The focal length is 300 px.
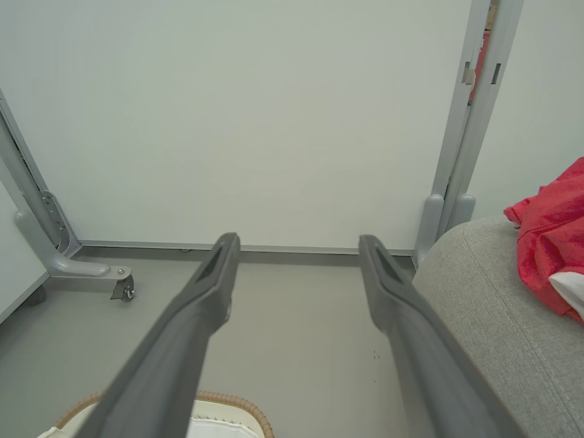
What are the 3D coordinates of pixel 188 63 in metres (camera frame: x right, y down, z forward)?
(-0.204, -0.308, 0.607)

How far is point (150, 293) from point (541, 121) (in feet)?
3.24

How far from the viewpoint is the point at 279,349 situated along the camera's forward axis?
0.63m

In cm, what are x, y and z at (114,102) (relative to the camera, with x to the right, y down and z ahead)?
(-39.0, -25.7, 66.3)

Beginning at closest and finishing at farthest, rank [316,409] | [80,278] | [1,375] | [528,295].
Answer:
[528,295]
[316,409]
[1,375]
[80,278]

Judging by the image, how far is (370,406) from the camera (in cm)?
51.7

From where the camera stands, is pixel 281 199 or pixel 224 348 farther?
pixel 281 199

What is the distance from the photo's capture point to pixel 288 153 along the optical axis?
682 millimetres

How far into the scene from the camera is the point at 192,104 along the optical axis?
0.65m

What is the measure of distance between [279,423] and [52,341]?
0.58m

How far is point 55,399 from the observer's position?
0.55 m

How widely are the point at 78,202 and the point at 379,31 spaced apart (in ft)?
2.77

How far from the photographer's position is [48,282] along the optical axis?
823 millimetres

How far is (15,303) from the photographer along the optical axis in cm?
66.8

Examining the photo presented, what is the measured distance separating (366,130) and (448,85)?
168 mm

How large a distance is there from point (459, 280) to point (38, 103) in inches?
36.17

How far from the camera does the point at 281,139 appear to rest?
2.191 ft

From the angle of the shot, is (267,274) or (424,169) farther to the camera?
(267,274)

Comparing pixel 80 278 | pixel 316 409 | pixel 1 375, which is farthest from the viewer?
pixel 80 278

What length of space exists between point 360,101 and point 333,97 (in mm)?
55

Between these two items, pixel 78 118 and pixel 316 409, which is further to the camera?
pixel 78 118

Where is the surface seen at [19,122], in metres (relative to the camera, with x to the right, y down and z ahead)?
(-0.664, -0.236, 0.711)

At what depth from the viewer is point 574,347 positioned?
0.23 m
